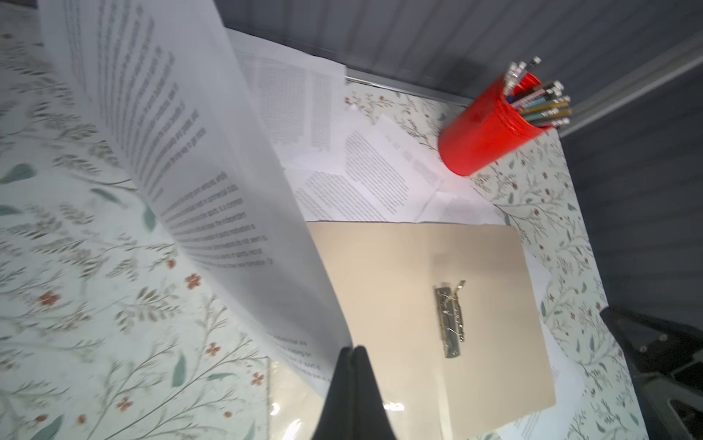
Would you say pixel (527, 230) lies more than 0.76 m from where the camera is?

nope

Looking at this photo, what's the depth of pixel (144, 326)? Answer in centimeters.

It's 27.3 cm away.

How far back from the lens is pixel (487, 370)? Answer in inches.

Pixel (487, 370) sits about 16.0 in away.

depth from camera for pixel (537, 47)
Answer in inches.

18.9 in or so.

